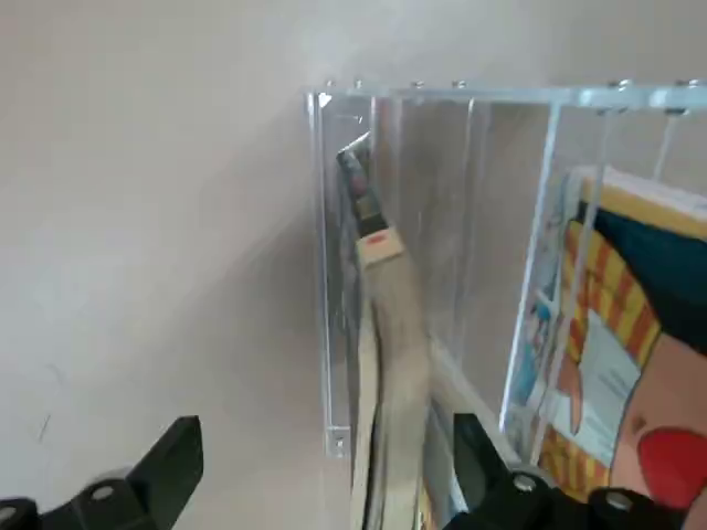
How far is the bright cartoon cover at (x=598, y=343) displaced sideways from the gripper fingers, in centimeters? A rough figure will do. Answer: It's 8 centimeters to the right.
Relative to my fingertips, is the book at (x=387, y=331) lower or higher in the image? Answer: In the image, the book at (x=387, y=331) appears higher than the fingertips.
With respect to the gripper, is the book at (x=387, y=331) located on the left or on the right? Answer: My answer: right.
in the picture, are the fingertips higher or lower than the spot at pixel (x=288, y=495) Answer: In the picture, the fingertips appear higher than the spot at pixel (x=288, y=495).
